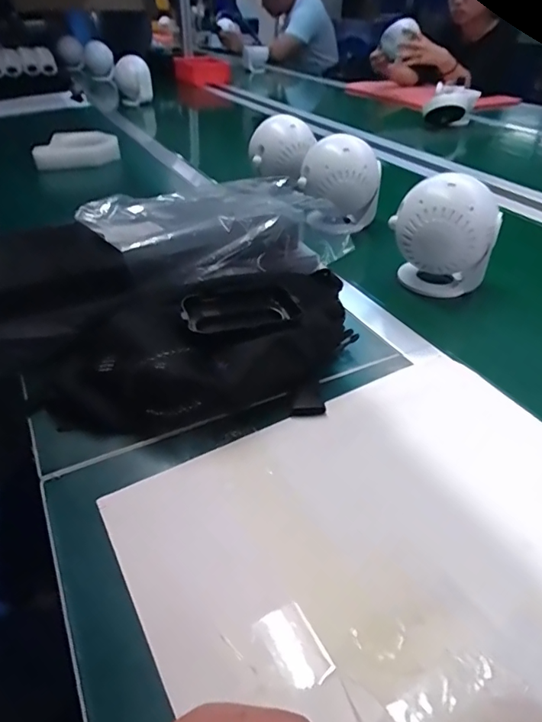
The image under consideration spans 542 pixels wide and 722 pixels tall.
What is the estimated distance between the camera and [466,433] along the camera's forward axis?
400 mm

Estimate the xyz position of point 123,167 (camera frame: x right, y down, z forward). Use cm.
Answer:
(-34.4, -45.1, 111.6)

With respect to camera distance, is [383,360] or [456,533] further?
[383,360]

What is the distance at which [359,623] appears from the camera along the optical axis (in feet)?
0.93

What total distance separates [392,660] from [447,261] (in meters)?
0.43

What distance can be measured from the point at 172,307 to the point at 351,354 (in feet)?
0.60

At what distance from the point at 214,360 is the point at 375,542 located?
19.4cm

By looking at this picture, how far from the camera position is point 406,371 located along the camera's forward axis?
46.6cm

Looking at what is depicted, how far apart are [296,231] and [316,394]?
18.9cm

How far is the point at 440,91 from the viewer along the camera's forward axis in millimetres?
1283

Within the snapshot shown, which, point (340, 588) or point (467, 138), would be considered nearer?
point (340, 588)

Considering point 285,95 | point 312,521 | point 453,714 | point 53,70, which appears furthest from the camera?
point 285,95

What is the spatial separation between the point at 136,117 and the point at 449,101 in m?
0.91

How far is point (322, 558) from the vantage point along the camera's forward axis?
1.051 feet

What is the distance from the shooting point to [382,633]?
0.28 meters

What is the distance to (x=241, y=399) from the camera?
42.0cm

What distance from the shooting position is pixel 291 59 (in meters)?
2.31

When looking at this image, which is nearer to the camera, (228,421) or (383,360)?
(228,421)

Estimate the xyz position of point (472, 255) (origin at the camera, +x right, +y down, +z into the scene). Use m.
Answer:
(0.235, -0.124, 0.561)

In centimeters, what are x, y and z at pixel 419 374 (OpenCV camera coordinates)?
(14.2, 1.3, 45.9)

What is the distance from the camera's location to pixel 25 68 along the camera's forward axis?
171.4 cm

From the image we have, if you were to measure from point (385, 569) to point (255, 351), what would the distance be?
7.90 inches

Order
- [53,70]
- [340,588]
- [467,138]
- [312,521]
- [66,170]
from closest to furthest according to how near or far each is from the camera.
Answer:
[340,588] → [312,521] → [66,170] → [467,138] → [53,70]
